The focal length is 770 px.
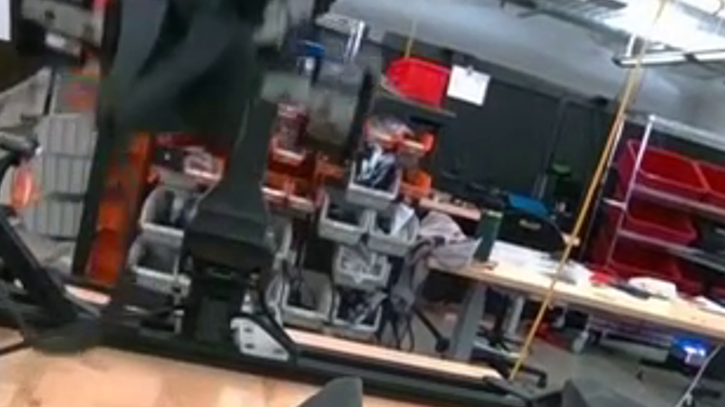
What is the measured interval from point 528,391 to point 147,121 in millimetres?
637

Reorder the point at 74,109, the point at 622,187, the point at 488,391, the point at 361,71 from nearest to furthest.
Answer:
1. the point at 361,71
2. the point at 488,391
3. the point at 74,109
4. the point at 622,187

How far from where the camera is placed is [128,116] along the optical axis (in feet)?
1.02

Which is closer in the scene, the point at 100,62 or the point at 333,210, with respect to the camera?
the point at 100,62

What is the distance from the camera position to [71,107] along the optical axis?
9.689ft

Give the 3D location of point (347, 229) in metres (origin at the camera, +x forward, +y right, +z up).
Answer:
(2.333, -0.045, -0.083)

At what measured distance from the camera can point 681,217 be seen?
4.51m

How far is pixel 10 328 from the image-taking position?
69.4 centimetres

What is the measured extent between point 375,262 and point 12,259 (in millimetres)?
1710

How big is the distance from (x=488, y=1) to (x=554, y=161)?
52.93 inches

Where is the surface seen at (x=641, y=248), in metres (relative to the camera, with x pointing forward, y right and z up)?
(4.313, 1.592, -0.260)

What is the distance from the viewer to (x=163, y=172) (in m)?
2.61

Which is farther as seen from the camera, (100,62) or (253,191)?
(253,191)

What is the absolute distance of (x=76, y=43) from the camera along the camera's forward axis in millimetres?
391

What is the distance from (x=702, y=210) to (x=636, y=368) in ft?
3.27

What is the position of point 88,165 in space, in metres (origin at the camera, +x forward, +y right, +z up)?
(2.858, -1.003, 0.131)

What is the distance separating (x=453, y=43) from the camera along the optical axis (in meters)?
5.26

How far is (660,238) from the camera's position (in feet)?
14.07

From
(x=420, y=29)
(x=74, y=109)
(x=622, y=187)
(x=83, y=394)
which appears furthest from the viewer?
(x=420, y=29)

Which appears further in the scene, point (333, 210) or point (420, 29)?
point (420, 29)

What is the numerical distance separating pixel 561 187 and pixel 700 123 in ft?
5.35

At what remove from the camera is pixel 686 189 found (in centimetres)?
450.6

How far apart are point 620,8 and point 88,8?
17.644 feet
